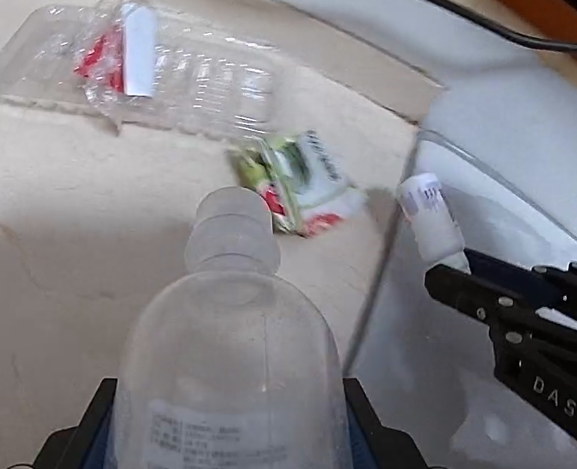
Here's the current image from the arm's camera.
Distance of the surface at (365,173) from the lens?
roughly 286 millimeters
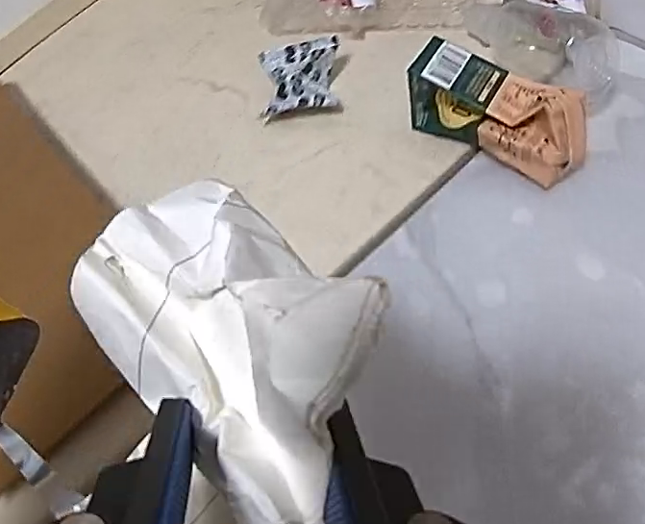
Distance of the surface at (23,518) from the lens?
roughly 275 millimeters
